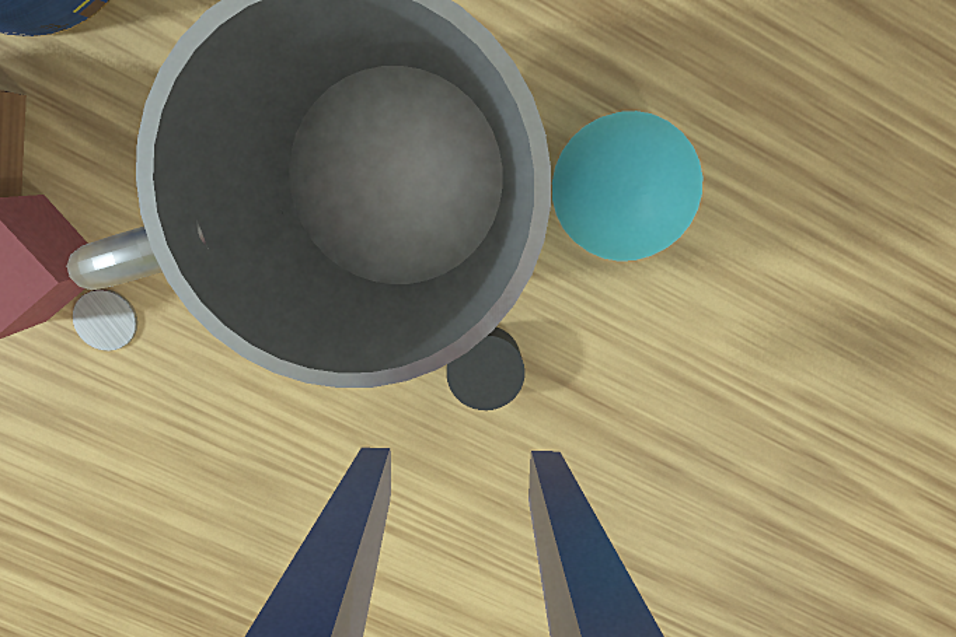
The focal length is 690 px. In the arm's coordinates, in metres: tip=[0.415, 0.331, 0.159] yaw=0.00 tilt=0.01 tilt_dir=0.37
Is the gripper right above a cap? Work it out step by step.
Cap: at (488, 373)
Spot straight below the gripper: (460, 386)
Gap right in the picture ≈ 0.009 m
Gap up in the picture ≈ 0.004 m
Picture right, in the arm's axes = (cos(yaw), sin(yaw)) = (cos(0.00), sin(0.00)) = (1.000, 0.000)
Picture up, in the arm's axes = (-sin(yaw), cos(yaw)) = (0.000, 1.000)
Move = gap right × picture right + gap up × picture up = 0.009 × (1.000, 0.000) + 0.004 × (0.000, 1.000) = (0.009, 0.004) m
New position = tip + move = (0.415, 0.331) + (0.009, 0.004) = (0.424, 0.335) m
Distance to move = √(0.009² + 0.004²) = 0.010 m
Lined up (within 0.02 m)? 0.010 < 0.02, so yes
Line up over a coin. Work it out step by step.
Coin: at (104, 319)
Spot straight below the gripper: (460, 386)
Gap right in the picture ≈ -0.119 m
Gap up in the picture ≈ 0.016 m
Picture right, in the arm's axes = (cos(yaw), sin(yaw)) = (cos(0.00), sin(0.00)) = (1.000, 0.000)
Picture up, in the arm's axes = (-sin(yaw), cos(yaw)) = (0.000, 1.000)
Move = gap right × picture right + gap up × picture up = -0.119 × (1.000, 0.000) + 0.016 × (0.000, 1.000) = (-0.119, 0.016) m
New position = tip + move = (0.415, 0.331) + (-0.119, 0.016) = (0.296, 0.347) m
Distance to move = √((-0.119)² + 0.016²) = 0.120 m
Already lined up (within 0.02 m)? 0.120 ≥ 0.02, so no
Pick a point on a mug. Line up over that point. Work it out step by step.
Mug: at (337, 186)
Spot straight below the gripper: (460, 386)
Gap right in the picture ≈ -0.040 m
Gap up in the picture ≈ 0.062 m
Picture right, in the arm's axes = (cos(yaw), sin(yaw)) = (cos(0.00), sin(0.00)) = (1.000, 0.000)
Picture up, in the arm's axes = (-sin(yaw), cos(yaw)) = (0.000, 1.000)
Move = gap right × picture right + gap up × picture up = -0.040 × (1.000, 0.000) + 0.062 × (0.000, 1.000) = (-0.040, 0.062) m
New position = tip + move = (0.415, 0.331) + (-0.040, 0.062) = (0.375, 0.393) m
Distance to move = √((-0.040)² + 0.062²) = 0.074 m
Already lined up (within 0.02 m)? 0.074 ≥ 0.02, so no
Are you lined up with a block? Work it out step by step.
Block: at (3, 265)
Spot straight below the gripper: (460, 386)
Gap right in the picture ≈ -0.132 m
Gap up in the picture ≈ 0.038 m
Picture right, in the arm's axes = (cos(yaw), sin(yaw)) = (cos(0.00), sin(0.00)) = (1.000, 0.000)
Picture up, in the arm's axes = (-sin(yaw), cos(yaw)) = (0.000, 1.000)
Move = gap right × picture right + gap up × picture up = -0.132 × (1.000, 0.000) + 0.038 × (0.000, 1.000) = (-0.132, 0.038) m
New position = tip + move = (0.415, 0.331) + (-0.132, 0.038) = (0.283, 0.369) m
Distance to move = √((-0.132)² + 0.038²) = 0.137 m
Lined up (within 0.02 m)? 0.137 ≥ 0.02, so no
